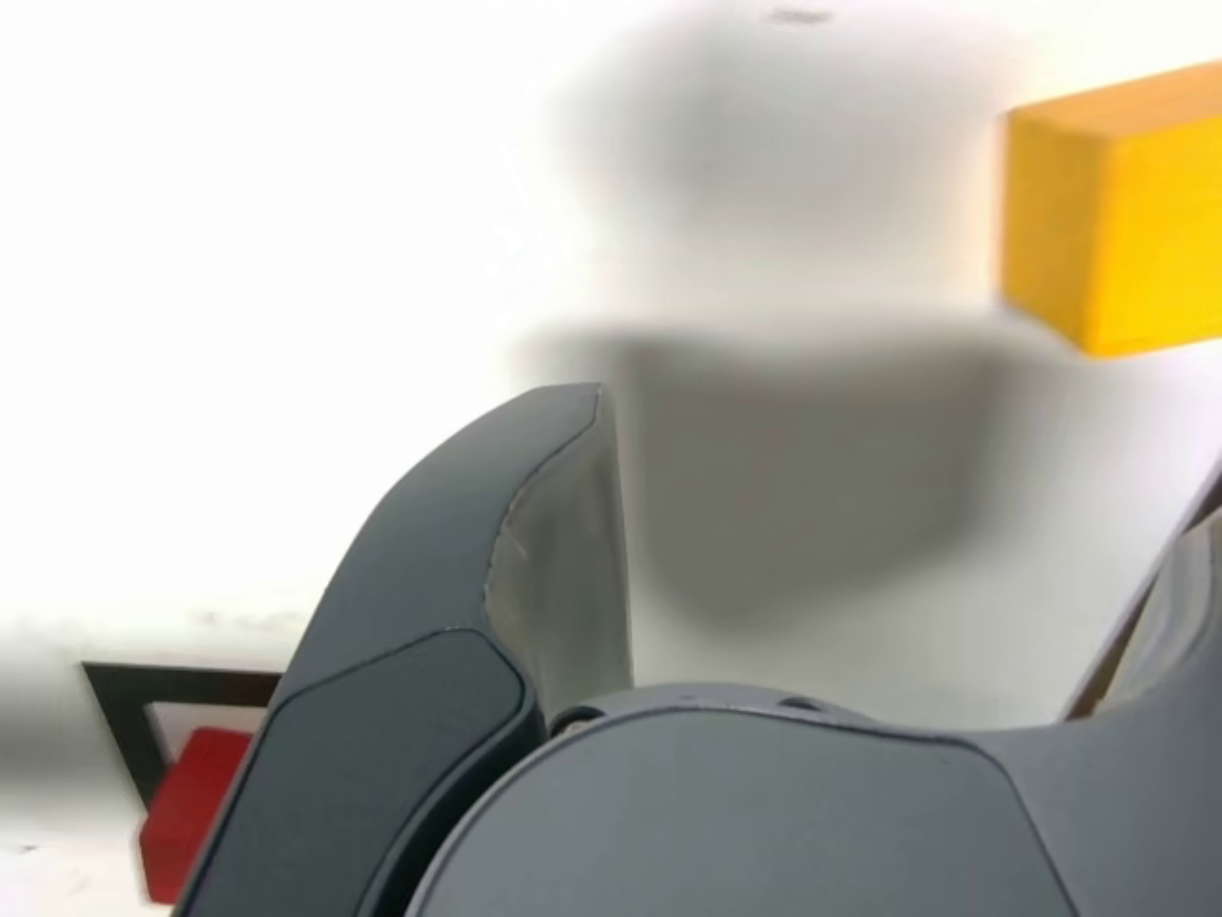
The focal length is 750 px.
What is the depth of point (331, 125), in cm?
15.4
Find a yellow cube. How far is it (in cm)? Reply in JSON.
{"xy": [1119, 213], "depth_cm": 12.5}
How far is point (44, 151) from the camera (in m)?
0.16
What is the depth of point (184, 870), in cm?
22.6
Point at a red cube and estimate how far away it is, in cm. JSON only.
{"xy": [191, 820], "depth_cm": 22.8}
